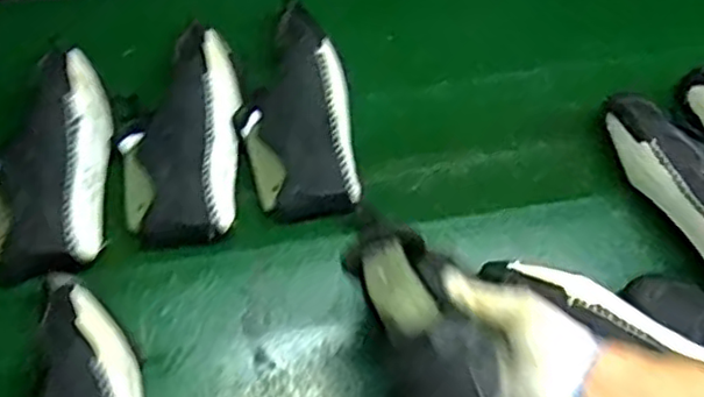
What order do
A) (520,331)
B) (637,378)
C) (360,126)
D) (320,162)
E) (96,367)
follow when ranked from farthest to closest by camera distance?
1. (360,126)
2. (320,162)
3. (96,367)
4. (520,331)
5. (637,378)

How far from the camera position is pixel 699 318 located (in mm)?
798

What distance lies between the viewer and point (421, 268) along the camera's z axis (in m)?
0.594

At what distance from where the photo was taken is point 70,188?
778mm

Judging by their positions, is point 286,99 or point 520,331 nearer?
point 520,331

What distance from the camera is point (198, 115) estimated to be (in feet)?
2.657

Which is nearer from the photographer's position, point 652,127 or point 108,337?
point 108,337

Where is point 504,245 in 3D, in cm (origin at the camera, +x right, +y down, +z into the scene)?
(17.8, 5.4, 85.7)

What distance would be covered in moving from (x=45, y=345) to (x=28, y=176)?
7.76 inches

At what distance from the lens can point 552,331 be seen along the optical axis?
56.1cm

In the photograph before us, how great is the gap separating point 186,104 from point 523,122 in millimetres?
416

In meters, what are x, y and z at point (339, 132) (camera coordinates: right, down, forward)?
(-0.015, -0.076, 0.832)

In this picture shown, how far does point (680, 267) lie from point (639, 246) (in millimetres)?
48

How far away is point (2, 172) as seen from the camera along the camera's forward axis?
81.7 centimetres

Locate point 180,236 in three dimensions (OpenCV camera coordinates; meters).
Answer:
(-0.188, 0.042, 0.799)

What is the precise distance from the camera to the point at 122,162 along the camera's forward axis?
2.786ft

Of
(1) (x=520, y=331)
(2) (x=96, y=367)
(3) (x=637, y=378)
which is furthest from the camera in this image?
(2) (x=96, y=367)

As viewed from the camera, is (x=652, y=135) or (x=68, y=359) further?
(x=652, y=135)

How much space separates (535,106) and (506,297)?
399 mm

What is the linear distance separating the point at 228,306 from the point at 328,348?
121 mm

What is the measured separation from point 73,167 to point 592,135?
61.1cm

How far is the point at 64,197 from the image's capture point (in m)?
0.771

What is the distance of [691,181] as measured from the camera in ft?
2.598
